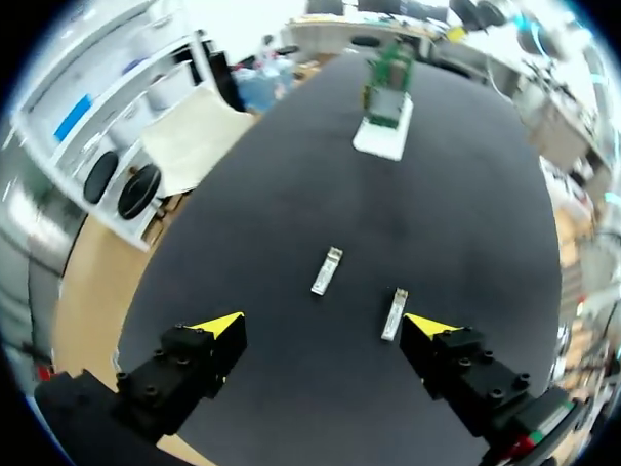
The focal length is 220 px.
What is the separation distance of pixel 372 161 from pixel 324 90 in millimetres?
286

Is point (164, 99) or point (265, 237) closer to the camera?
point (265, 237)

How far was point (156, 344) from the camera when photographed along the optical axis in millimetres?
215

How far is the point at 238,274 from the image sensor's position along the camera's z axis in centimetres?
25.5

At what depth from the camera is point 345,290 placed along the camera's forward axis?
23.0 cm

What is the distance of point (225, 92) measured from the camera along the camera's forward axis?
1521mm

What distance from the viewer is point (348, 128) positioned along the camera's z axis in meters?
0.367

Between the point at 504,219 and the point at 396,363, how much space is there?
0.278 m

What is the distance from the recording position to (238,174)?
33.9cm

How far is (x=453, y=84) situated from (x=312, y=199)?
0.663 metres

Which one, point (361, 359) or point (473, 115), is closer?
point (361, 359)

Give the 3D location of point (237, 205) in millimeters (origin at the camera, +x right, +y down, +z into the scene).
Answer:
(-110, -41, 308)

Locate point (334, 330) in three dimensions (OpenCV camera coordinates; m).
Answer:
(0.025, 0.103, 0.211)

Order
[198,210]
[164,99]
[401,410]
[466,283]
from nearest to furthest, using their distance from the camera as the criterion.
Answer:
[401,410] → [466,283] → [198,210] → [164,99]

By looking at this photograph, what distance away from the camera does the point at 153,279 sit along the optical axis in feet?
0.871

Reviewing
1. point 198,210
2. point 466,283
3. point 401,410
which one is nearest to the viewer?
point 401,410

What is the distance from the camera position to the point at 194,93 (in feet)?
2.981

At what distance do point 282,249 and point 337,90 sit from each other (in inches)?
16.88

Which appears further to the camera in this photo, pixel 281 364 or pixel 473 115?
pixel 473 115

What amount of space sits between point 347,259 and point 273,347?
0.434ft

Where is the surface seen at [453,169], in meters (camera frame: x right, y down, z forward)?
(0.241, -0.110, 0.297)

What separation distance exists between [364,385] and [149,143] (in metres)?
1.305

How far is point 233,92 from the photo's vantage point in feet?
5.197
